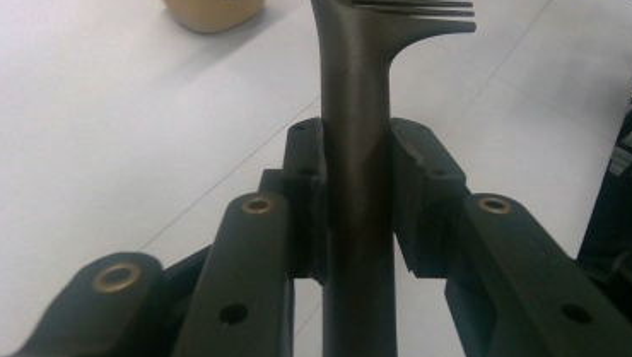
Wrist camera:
The distance from the camera to the surface at (115, 84) comes out to 0.265 m.
Of the surface at (48, 188) and the cup at (212, 4), the one with the larger depth is the cup at (212, 4).
As the crow flies, the surface at (115, 84) to the cup at (212, 4) is 0.091 m.
The photo places the comb at (357, 152) at a depth of 0.093 m.
The distance from the camera to the surface at (298, 291) comes out to 0.196 m.
Taking depth into account, the surface at (48, 188) and the comb at (357, 152) are 0.205 m apart.
Compared with the surface at (164, 180), the surface at (135, 96) is farther from the lens by 0.034 m.
